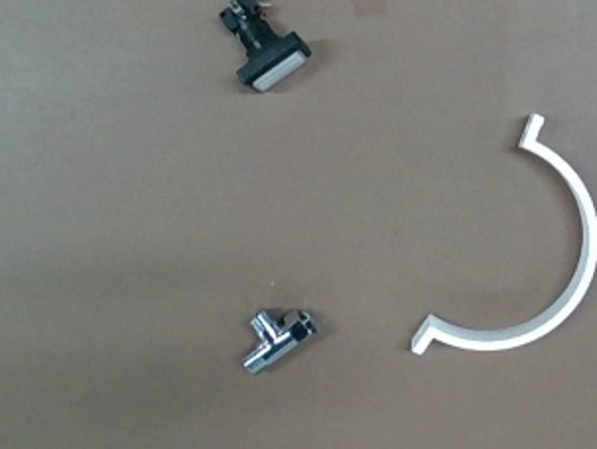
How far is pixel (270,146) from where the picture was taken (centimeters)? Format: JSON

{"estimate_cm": 56.7}

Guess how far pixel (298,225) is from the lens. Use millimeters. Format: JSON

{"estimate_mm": 572}

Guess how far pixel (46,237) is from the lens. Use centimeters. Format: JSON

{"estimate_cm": 60.2}

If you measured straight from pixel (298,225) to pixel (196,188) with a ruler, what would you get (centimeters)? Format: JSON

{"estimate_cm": 8.0}

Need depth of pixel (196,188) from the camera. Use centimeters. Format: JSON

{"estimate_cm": 58.0}

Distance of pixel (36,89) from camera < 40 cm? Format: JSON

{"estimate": false}

